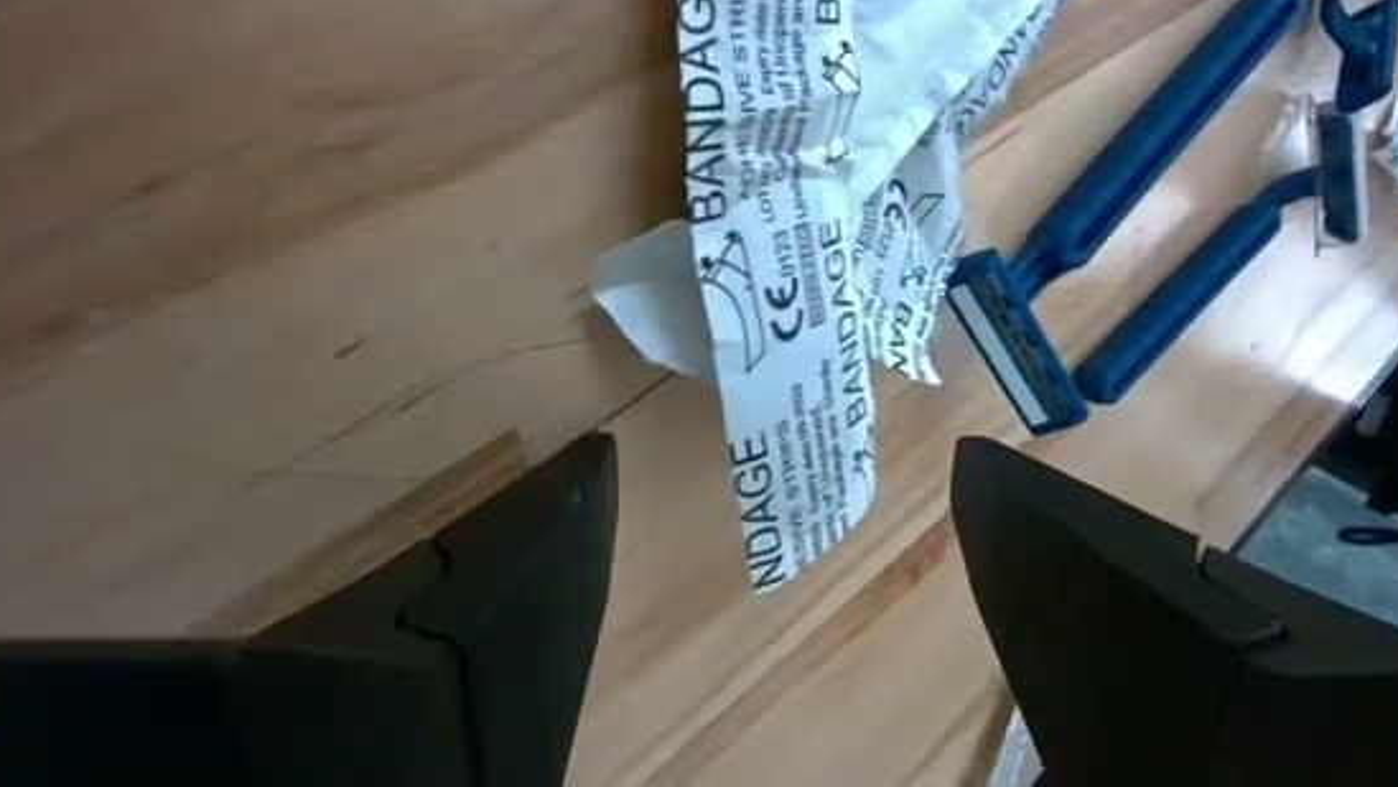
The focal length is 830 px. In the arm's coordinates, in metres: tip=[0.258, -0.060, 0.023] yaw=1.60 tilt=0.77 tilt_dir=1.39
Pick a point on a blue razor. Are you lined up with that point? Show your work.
Blue razor: pixel (996, 289)
Going straight down, the gripper lands at: (780, 478)
Error right in the picture: about 0.054 m
Error up in the picture: about 0.009 m
Picture right, in the arm's axes = (cos(yaw), sin(yaw)) = (cos(1.60), sin(1.60)) = (-0.029, 1.000)
Picture up, in the arm's axes = (-sin(yaw), cos(yaw)) = (-1.000, -0.029)
Move = error right * picture right + error up * picture up = 0.054 * (-0.029, 1.000) + 0.009 * (-1.000, -0.029) = (-0.011, 0.054) m
Target = tip + move = (0.258, -0.060) + (-0.011, 0.054) = (0.247, -0.006) m
Length of the move = sqrt((-0.011)^2 + 0.054^2) = 0.055 m
Lined up (within 0.02 m)? 0.055 >= 0.02, so no
